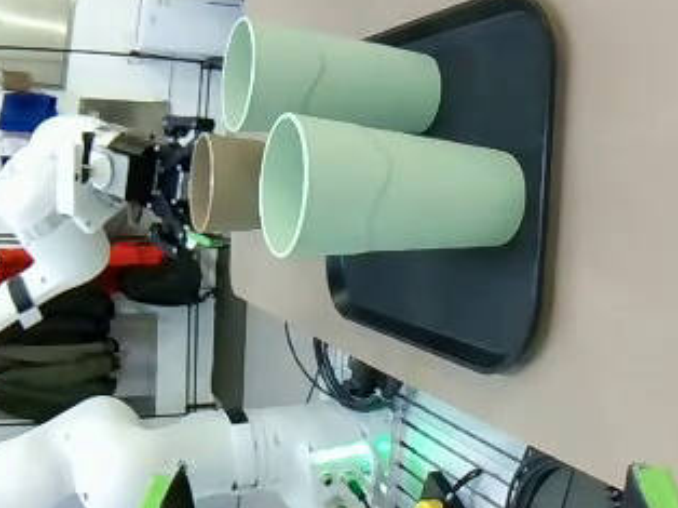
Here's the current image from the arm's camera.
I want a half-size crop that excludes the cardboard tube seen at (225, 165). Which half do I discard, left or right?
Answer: left
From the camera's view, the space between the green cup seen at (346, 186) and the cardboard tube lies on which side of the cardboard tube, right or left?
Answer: right
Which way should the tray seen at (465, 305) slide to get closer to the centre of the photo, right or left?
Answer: left
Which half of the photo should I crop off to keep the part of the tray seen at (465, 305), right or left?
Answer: left
